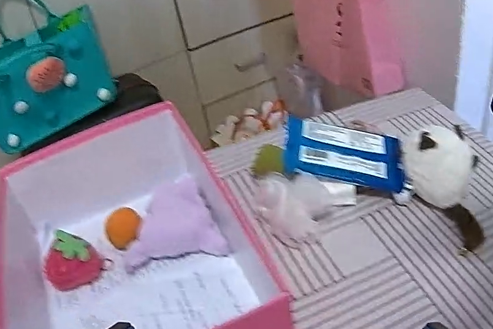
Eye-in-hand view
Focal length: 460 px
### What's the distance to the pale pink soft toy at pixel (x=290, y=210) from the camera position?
Somewhere near 0.435m.

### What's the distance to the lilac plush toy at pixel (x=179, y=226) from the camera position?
Somewhere near 0.443m.

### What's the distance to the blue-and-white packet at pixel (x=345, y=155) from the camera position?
Somewhere near 0.474m.

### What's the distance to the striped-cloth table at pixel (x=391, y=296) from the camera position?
Somewhere near 0.398m.

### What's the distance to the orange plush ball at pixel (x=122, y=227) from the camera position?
Somewhere near 0.451m.

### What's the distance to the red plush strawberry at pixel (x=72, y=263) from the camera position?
Somewhere near 0.419m.

